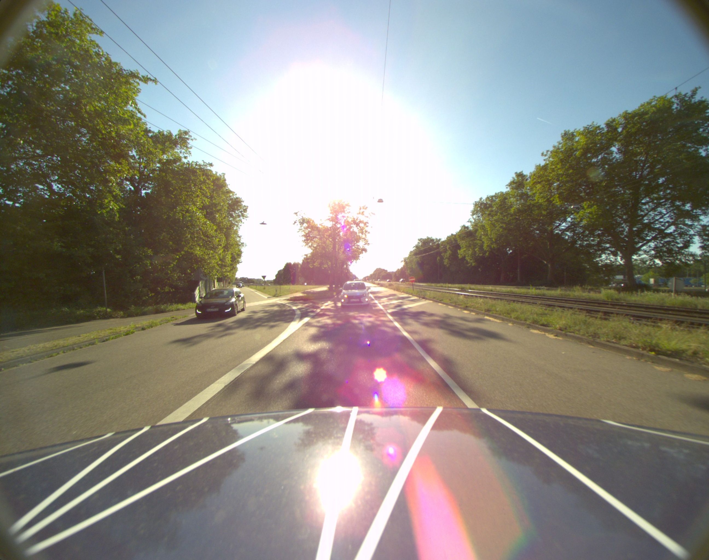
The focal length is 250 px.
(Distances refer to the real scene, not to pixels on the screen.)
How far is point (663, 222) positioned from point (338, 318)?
3531 centimetres

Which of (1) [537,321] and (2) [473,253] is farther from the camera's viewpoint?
(2) [473,253]

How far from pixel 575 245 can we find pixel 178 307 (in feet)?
152

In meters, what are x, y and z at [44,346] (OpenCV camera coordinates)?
(-9.04, 1.86, 7.24)

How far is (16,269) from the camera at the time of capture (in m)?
11.9

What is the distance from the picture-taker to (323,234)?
29.2 meters

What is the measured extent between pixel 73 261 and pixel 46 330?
172 inches

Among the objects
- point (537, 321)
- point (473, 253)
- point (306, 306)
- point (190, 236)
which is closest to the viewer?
point (537, 321)

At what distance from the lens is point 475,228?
159 ft

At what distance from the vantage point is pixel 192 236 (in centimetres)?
2287

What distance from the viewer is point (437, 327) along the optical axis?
27.6 ft

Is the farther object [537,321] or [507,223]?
[507,223]

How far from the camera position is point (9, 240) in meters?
11.1

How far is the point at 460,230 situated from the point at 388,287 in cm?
2428

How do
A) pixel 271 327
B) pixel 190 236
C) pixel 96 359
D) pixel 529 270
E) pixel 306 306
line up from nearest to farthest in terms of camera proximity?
pixel 96 359 < pixel 271 327 < pixel 306 306 < pixel 190 236 < pixel 529 270

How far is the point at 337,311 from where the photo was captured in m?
13.5

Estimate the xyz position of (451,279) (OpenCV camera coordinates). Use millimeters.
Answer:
(28190, -1011, 73354)

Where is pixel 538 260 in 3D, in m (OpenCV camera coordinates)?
(33.06, -4.05, 45.09)

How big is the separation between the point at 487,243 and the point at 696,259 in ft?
69.8

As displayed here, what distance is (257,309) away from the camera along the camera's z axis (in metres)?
16.6

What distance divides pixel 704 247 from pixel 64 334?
5065 cm

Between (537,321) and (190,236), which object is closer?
(537,321)

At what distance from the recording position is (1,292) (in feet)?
34.6
